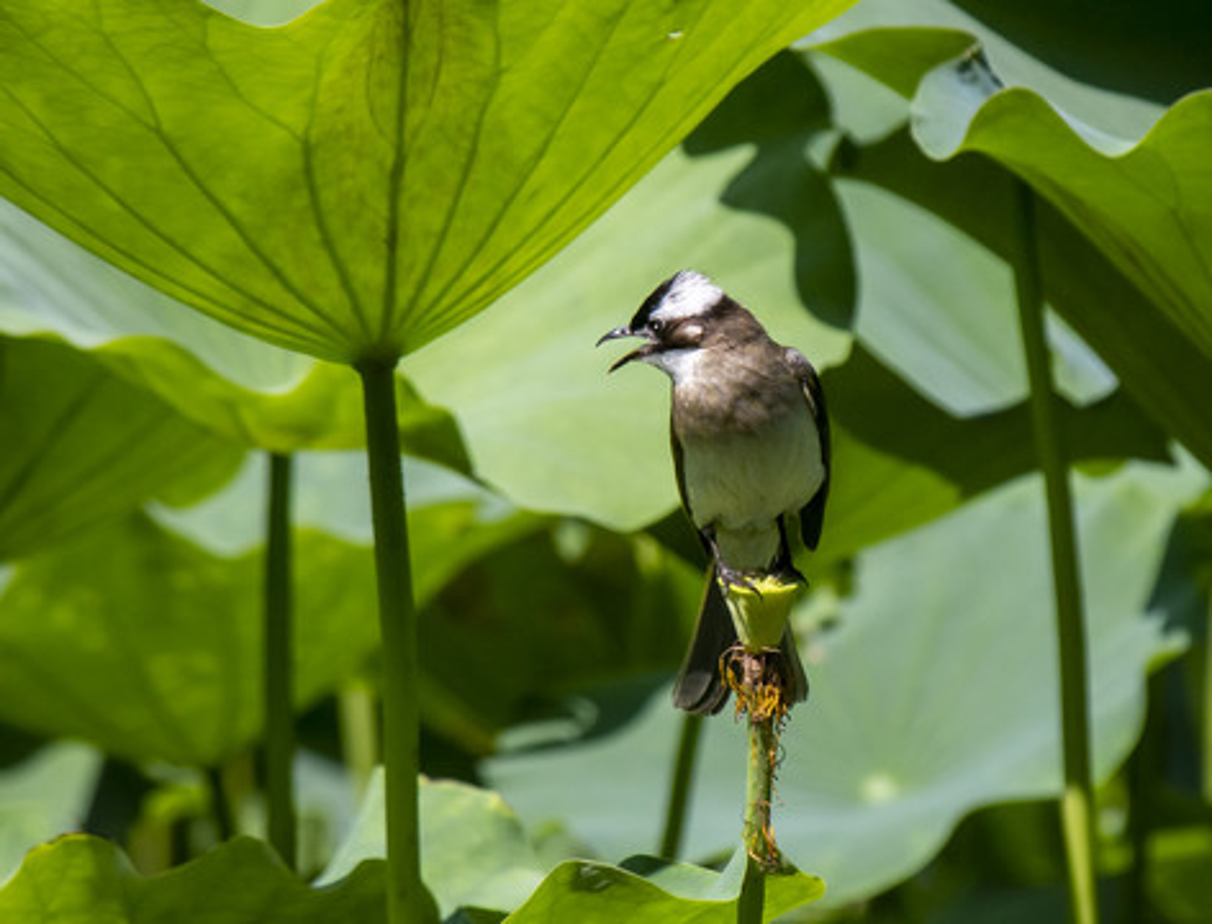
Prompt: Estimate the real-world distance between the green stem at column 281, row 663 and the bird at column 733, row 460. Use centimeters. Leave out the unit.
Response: 43

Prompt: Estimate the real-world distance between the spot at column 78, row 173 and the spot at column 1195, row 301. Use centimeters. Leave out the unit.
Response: 49

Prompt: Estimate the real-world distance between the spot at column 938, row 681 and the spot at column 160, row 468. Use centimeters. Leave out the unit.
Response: 61

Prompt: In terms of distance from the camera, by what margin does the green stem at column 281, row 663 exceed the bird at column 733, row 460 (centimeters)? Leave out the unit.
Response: 36

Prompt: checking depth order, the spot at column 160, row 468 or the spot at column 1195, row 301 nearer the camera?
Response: spot at column 1195, row 301

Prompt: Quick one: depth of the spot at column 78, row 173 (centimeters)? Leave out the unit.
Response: 108

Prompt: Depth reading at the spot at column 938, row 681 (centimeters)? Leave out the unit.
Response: 187

